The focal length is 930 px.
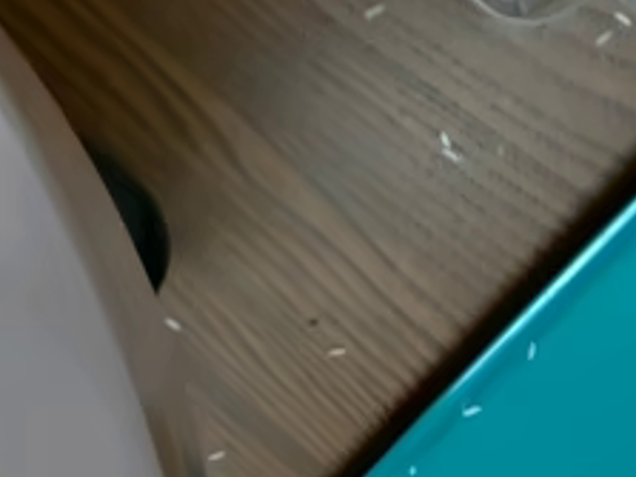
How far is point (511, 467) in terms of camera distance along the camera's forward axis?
0.330m

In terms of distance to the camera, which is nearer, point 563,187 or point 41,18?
point 41,18

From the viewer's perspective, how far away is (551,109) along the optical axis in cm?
30.5

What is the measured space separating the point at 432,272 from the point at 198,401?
0.090 m

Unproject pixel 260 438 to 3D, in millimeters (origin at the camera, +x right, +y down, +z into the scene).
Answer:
(-20, 70, 321)

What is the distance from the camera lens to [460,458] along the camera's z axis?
0.327 metres

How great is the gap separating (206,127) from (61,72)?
0.049 metres

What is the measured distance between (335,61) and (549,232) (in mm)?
90

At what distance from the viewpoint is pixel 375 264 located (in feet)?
1.020

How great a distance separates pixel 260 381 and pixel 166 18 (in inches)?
4.86

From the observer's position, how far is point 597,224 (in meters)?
0.316

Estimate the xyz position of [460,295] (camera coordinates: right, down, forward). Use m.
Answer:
(0.047, 0.019, 0.316)

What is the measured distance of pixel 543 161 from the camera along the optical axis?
30.9 centimetres

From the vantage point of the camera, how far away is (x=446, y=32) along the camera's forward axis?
296 mm

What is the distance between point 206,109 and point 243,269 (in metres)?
0.054

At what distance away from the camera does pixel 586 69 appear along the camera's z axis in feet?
0.995

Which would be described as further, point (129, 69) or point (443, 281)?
point (443, 281)

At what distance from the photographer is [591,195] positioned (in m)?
0.313

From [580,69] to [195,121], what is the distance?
0.122 m

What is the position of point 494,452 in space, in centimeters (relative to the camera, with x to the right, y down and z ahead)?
(6.1, 7.5, 32.8)
